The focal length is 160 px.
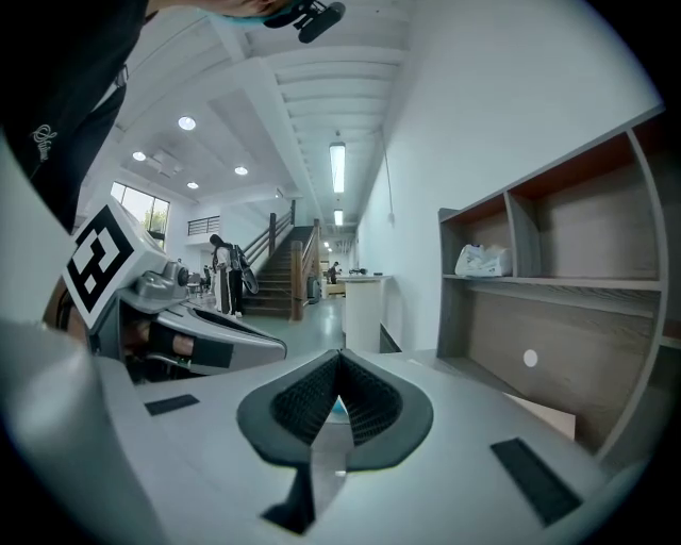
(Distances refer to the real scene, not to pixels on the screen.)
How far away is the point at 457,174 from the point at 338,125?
1819 mm

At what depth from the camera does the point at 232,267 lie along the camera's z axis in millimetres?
2311

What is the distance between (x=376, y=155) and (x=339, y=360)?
2647 mm

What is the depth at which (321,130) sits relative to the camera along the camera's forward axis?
1681mm

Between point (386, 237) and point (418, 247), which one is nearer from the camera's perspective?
point (418, 247)

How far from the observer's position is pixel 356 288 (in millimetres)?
1203

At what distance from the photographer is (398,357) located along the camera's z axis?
59.3 cm

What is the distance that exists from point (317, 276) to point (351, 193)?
2054 millimetres

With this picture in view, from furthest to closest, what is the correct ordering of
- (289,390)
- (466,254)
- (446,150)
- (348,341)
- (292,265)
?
(292,265), (348,341), (446,150), (466,254), (289,390)

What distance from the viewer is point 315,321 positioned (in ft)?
8.015

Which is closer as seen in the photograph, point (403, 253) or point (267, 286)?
point (403, 253)

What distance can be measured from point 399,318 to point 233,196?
4.632 m

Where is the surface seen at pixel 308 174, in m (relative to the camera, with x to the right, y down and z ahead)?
(-0.566, -1.753, 2.598)

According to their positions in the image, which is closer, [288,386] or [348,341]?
[288,386]

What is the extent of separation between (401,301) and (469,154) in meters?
1.170

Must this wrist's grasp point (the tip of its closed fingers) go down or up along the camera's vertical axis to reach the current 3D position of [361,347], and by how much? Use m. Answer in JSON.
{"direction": "down", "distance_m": 0.547}

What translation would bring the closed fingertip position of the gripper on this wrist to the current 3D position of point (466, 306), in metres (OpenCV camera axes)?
(0.519, 0.087, 0.434)

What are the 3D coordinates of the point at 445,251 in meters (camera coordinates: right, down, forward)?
(0.408, -0.076, 0.551)

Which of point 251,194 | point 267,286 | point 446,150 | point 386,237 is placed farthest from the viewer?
point 251,194

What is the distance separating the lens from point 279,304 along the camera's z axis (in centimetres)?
275.6

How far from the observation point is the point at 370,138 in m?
1.828

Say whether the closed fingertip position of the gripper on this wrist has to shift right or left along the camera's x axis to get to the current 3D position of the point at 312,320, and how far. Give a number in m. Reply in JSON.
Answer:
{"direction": "left", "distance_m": 0.433}

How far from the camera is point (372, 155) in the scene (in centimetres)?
218.3

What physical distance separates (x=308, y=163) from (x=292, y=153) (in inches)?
20.09

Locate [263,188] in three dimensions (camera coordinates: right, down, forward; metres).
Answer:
(-1.907, -2.069, 3.540)

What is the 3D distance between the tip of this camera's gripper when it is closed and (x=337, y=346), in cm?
168.8

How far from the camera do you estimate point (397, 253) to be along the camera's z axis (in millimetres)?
1462
